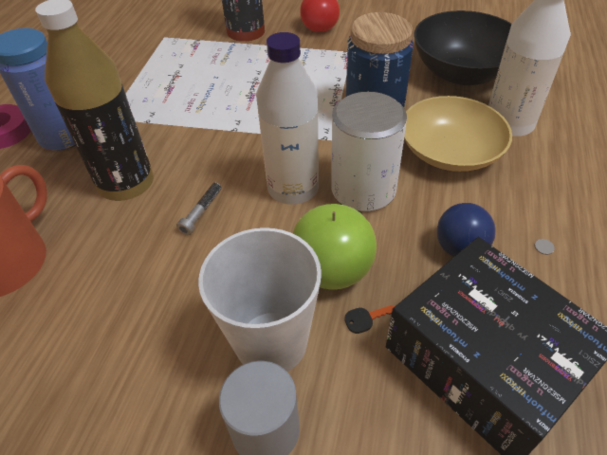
depth gap the key located at (x=364, y=318) vs the cylinder located at (x=260, y=409):
12 centimeters
the bottle located at (x=93, y=105) camera range:
50 centimeters
depth reading for pixel (x=405, y=384):
44 centimeters
less depth (pixel (x=358, y=328) vs pixel (x=590, y=91)):
pixel (x=358, y=328)
depth of pixel (x=434, y=347):
39 centimeters
pixel (x=413, y=294) distance from lens:
42 centimeters
pixel (x=262, y=121) distance from viewpoint:
51 centimeters
pixel (x=74, y=32) depth estimate:
47 centimeters
